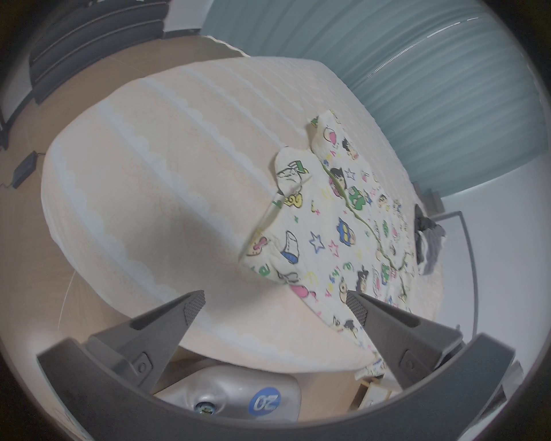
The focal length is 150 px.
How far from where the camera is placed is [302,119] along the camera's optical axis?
27.1cm

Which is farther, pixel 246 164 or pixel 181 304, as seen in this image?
pixel 246 164

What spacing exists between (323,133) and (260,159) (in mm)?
130

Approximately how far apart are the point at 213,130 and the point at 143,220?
0.413 ft

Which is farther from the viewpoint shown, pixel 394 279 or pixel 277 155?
pixel 394 279

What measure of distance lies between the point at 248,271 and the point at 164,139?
160mm

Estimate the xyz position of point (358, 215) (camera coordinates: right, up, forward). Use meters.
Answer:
(0.156, 0.011, 0.260)

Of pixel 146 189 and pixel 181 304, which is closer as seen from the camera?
pixel 181 304

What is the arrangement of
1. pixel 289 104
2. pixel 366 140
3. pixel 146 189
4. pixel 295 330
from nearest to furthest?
pixel 146 189, pixel 295 330, pixel 289 104, pixel 366 140

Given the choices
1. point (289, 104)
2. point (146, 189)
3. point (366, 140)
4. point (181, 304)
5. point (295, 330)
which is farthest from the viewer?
point (366, 140)

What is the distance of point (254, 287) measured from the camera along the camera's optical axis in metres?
0.136

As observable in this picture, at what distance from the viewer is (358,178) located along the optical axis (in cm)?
29.0

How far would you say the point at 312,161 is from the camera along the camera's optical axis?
0.216 m

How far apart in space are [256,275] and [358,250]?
186 millimetres

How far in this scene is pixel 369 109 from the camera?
101.1cm

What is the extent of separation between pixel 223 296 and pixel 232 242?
0.050 m

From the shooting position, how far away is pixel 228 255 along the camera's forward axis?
0.427ft

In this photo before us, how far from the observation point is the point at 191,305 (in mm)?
75

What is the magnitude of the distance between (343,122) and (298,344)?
1.917ft

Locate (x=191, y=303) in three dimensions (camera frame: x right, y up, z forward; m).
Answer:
(-0.050, -0.049, 0.075)

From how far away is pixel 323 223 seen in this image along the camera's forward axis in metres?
0.200

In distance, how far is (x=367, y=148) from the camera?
0.478 m

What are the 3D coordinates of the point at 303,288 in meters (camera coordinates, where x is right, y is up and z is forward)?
(0.032, -0.078, 0.162)
